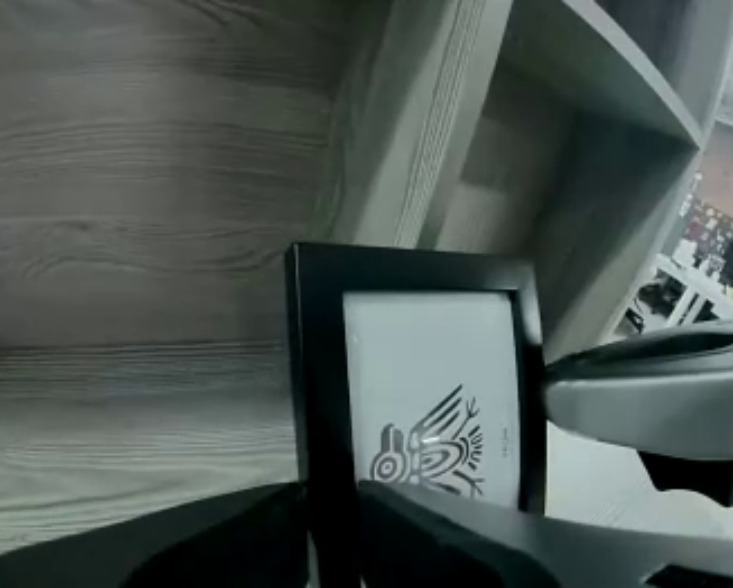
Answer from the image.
> which one is more distant the spot at pixel (252, 425) or the spot at pixel (435, 288)
The spot at pixel (252, 425).
> In the actual world, the spot at pixel (373, 196) is how far from the spot at pixel (261, 331)? Use inches.
6.9 inches.
> the spot at pixel (373, 196) further from lens than the spot at pixel (261, 331)
No.
> Identify the one closer to the camera: the spot at pixel (465, 223) or the spot at pixel (216, 1).
The spot at pixel (216, 1).
> So how far away from us is the spot at pixel (292, 209) in this picture? Use inches.
9.7 inches.
